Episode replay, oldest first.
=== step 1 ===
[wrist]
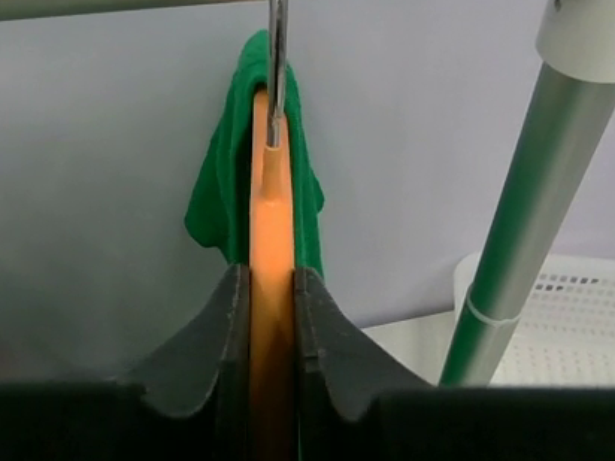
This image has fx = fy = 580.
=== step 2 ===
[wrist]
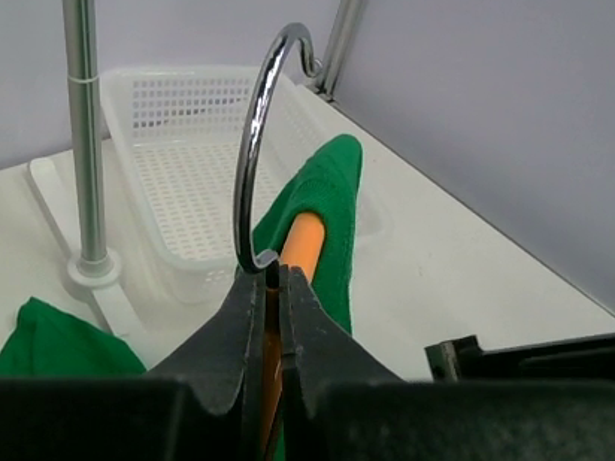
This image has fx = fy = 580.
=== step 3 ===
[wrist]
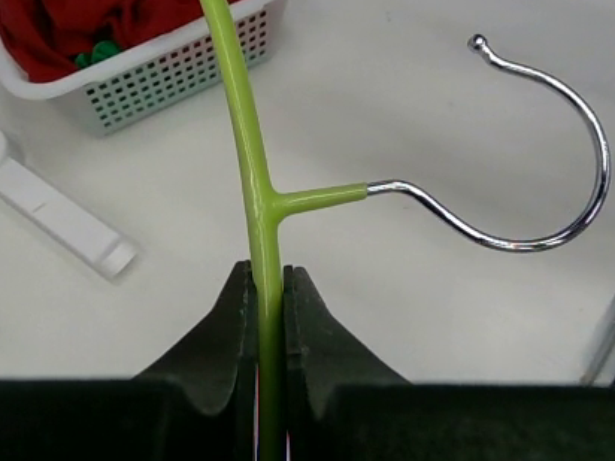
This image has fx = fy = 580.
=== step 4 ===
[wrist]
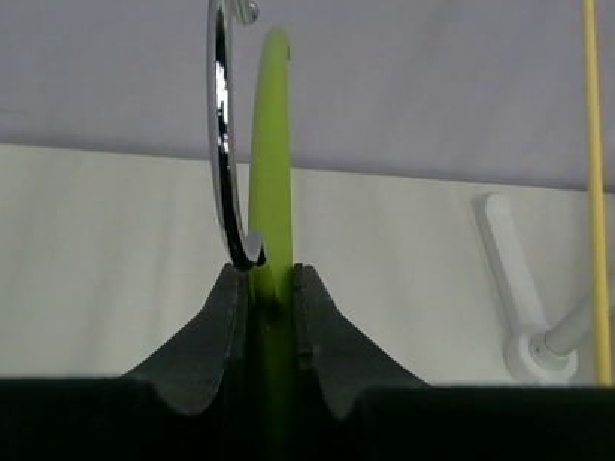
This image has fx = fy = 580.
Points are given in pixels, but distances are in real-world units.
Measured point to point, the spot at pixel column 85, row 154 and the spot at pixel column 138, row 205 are 8.9cm apart.
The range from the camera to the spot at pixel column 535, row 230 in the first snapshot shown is 18.3cm.
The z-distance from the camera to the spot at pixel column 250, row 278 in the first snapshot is 13.3cm.
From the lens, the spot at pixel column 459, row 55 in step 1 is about 40.7cm away.
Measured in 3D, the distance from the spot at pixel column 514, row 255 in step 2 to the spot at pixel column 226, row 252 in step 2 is 41.0cm.
